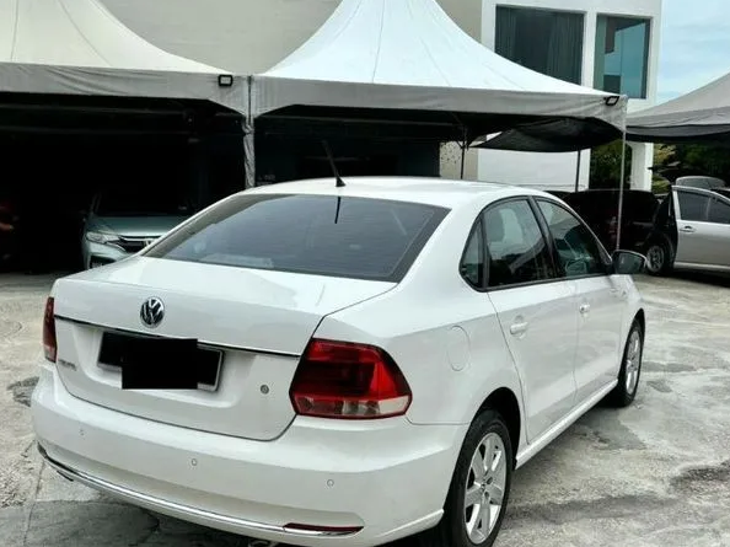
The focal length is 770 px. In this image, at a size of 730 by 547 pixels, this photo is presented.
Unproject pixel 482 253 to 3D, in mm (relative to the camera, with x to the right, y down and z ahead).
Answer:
(503, -84, 3333)

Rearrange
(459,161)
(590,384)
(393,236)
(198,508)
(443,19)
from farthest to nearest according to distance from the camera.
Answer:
(459,161) > (443,19) > (590,384) > (393,236) > (198,508)

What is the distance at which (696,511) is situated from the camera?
12.3 ft

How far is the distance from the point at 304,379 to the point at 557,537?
5.28 ft

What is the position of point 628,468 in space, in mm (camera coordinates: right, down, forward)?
(1454, 1079, 4279)

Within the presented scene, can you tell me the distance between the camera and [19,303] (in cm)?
902

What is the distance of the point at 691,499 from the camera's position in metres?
3.91

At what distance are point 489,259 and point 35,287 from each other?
865 centimetres

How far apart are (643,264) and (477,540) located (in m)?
2.41

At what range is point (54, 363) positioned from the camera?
3123mm

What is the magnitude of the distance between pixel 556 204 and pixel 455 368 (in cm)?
190

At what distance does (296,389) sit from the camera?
8.24ft

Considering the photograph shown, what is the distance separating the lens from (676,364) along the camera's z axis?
22.4 feet

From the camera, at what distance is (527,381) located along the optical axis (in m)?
3.41

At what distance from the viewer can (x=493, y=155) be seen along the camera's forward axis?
1996 cm

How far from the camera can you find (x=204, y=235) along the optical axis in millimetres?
3518

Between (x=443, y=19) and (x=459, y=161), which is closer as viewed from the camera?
(x=443, y=19)

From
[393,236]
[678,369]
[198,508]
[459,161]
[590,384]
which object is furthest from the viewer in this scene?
[459,161]

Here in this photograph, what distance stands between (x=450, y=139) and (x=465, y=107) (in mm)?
6746

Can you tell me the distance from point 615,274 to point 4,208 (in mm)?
10621

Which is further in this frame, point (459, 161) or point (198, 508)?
point (459, 161)

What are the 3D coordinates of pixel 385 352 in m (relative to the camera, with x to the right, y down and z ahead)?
(0.07, 0.26, 2.55)

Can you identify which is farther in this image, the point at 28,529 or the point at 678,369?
the point at 678,369
